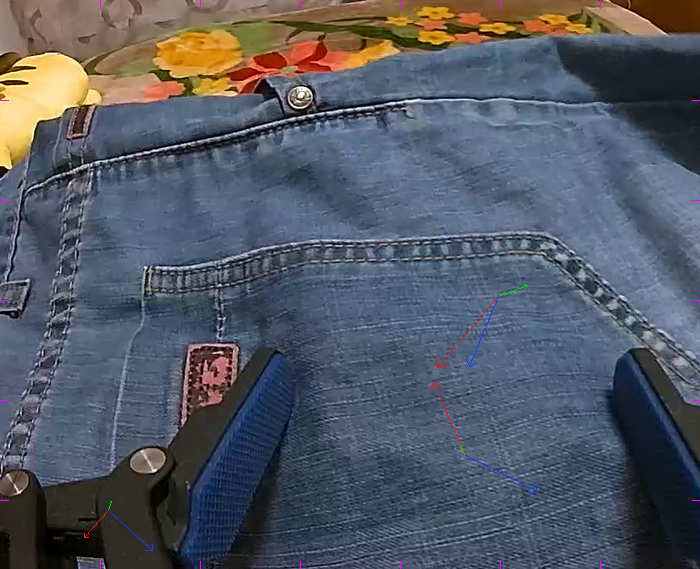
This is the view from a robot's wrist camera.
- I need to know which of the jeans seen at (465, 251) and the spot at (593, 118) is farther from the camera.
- The spot at (593, 118).
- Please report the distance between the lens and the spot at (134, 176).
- 18.2 cm.
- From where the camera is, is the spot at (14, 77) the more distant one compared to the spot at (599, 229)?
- Yes.
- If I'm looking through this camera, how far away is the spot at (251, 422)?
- 9.8 cm.
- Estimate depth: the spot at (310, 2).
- 160.7 cm.
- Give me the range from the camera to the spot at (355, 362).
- 12.8 cm.
